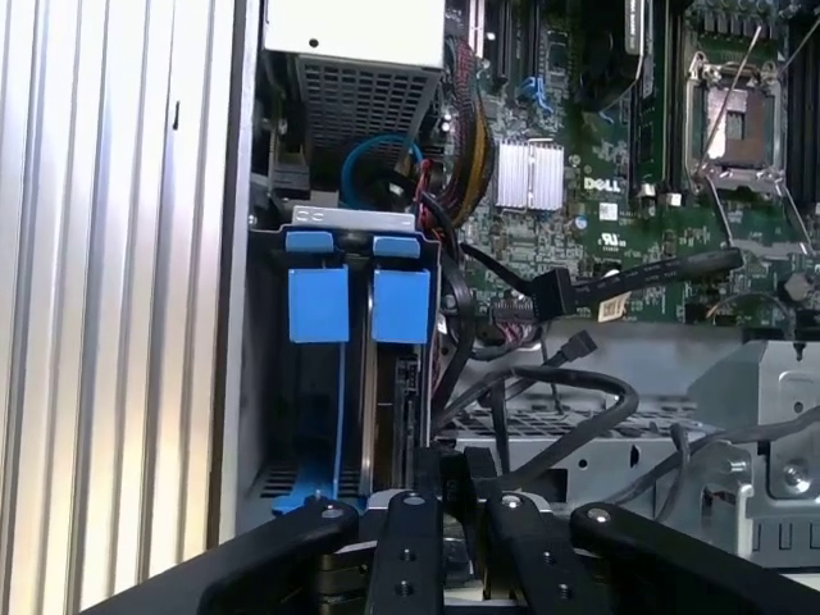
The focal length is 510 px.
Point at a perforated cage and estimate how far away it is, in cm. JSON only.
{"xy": [356, 101], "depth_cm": 20.4}
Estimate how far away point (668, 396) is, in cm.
35.9
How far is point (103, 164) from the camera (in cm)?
31.6
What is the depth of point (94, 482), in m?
0.311
